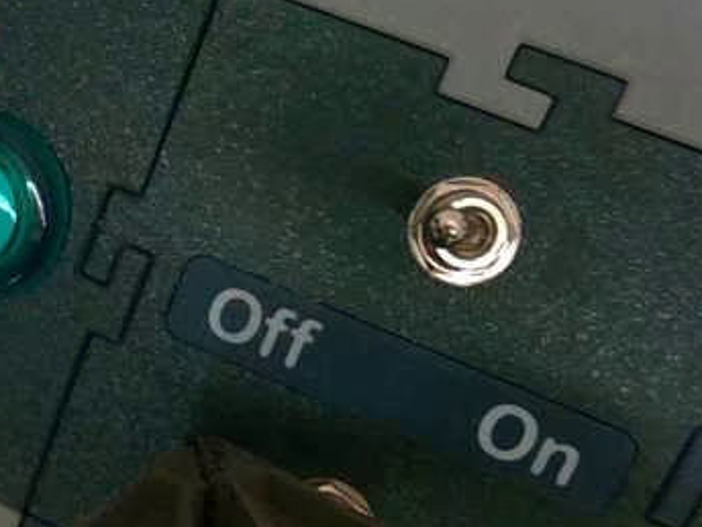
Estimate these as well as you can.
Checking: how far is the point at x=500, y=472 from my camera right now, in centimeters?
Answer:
I'd say 14.6 cm.
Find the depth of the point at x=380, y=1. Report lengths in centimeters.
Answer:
Roughly 14.0 cm from the viewpoint.
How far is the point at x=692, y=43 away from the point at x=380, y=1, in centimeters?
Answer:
It comes to 4.5 cm.
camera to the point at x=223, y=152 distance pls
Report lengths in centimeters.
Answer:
That's 14.1 cm.
